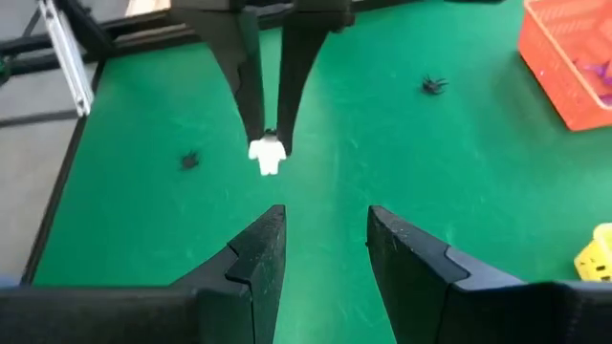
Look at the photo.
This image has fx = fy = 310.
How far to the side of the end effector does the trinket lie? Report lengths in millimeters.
left: 29

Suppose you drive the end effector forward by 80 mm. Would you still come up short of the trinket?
no

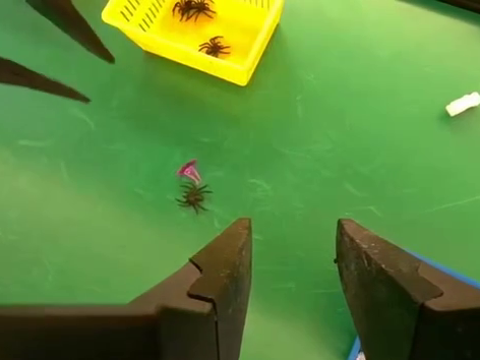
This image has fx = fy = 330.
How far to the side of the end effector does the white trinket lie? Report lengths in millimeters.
right: 171

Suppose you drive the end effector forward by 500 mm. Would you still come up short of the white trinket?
no

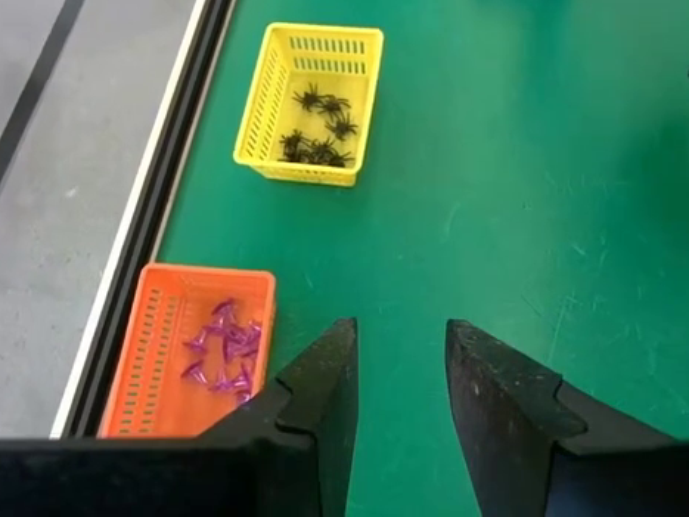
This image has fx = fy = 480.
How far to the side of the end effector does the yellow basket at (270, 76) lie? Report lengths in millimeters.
left: 98

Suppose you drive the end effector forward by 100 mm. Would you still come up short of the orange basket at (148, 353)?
yes

